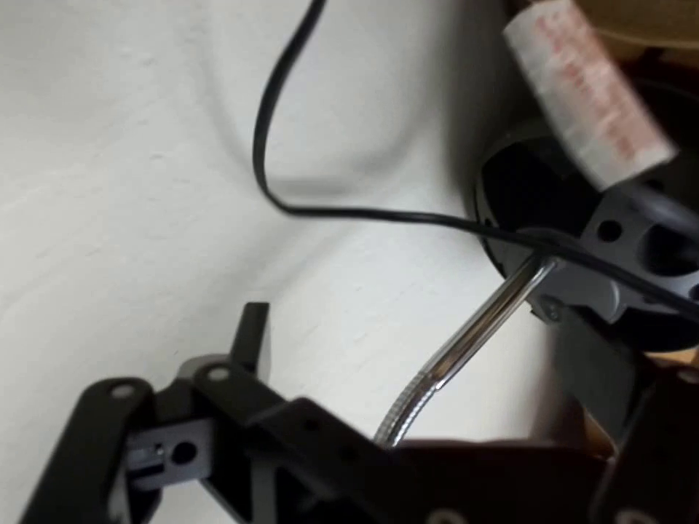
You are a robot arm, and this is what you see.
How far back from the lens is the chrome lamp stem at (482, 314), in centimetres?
Approx. 28.5 centimetres
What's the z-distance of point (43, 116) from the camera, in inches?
Approx. 7.5 inches
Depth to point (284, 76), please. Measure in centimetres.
Approx. 25.2 centimetres
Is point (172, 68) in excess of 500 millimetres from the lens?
No
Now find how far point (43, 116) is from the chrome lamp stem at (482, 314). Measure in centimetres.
Approx. 22.1 centimetres
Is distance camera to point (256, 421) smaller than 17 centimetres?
Yes
